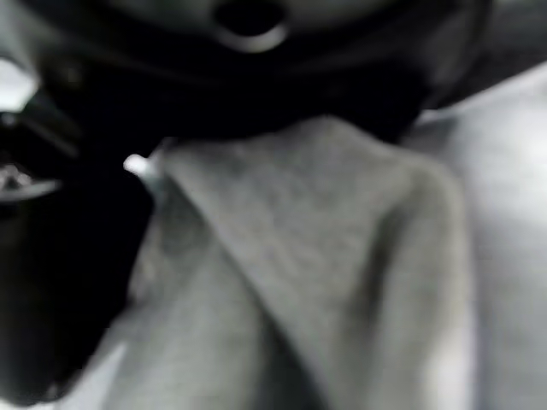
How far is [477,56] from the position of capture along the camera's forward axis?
0.070 meters

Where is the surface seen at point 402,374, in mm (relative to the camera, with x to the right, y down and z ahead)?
(24, 30, 49)

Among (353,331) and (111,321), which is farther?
(111,321)

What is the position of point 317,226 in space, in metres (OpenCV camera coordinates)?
(0.011, 0.003, 0.066)

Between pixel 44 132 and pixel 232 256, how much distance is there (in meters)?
0.065

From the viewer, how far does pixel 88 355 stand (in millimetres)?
75

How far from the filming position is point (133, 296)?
7.8 centimetres

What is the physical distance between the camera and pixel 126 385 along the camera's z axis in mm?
60

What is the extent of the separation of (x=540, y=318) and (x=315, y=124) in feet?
0.380

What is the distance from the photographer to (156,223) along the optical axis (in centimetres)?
8.2

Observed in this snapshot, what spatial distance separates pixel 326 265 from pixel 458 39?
2.56 inches

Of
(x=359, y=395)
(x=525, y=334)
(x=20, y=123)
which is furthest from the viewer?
(x=525, y=334)

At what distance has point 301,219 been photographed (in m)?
0.068

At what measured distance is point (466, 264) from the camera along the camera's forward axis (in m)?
0.055

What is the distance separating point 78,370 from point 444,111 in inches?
5.34

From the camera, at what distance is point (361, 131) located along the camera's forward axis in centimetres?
7.2

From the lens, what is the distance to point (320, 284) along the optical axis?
6.1cm

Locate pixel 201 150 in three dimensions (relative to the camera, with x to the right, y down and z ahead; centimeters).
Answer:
(-2.2, -1.9, 8.0)

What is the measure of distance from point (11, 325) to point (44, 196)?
3.4 centimetres

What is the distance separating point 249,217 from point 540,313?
0.397ft

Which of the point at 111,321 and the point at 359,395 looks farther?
the point at 111,321

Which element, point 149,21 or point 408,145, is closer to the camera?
point 149,21

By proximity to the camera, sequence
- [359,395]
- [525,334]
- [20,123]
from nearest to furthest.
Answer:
[359,395], [20,123], [525,334]
